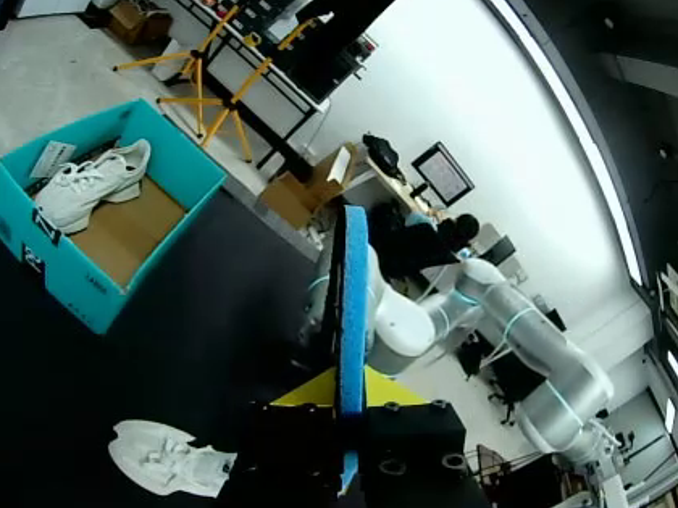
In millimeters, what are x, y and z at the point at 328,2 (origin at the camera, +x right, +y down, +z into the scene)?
(-78, -1415, 1544)

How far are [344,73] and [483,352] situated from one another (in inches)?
141.14

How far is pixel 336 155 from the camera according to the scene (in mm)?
2979

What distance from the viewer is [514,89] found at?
8.542ft

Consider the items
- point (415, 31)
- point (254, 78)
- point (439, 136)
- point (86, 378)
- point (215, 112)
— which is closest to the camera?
point (86, 378)

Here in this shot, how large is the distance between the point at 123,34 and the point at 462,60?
10.087 ft

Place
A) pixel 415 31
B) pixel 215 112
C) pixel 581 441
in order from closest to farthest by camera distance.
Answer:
pixel 581 441, pixel 415 31, pixel 215 112

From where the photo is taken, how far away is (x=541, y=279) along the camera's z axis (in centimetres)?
370.0

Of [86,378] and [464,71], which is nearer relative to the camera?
[86,378]

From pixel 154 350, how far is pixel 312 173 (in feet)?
8.94

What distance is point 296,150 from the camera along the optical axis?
10.672 ft

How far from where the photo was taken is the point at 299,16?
1.59m

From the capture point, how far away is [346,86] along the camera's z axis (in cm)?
283.4

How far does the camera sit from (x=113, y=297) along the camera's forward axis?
0.38 metres

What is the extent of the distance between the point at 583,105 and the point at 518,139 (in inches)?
30.31

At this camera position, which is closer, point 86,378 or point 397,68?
point 86,378

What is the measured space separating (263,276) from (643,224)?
4102 millimetres

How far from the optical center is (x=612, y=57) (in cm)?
170.3

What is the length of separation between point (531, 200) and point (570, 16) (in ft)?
6.44

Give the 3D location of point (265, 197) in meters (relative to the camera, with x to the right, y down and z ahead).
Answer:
(-0.542, -0.411, 2.446)

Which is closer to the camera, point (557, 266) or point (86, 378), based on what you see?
point (86, 378)

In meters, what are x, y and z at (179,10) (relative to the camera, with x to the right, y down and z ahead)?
(-1.600, -2.347, 2.438)

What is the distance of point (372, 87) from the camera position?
2.81m
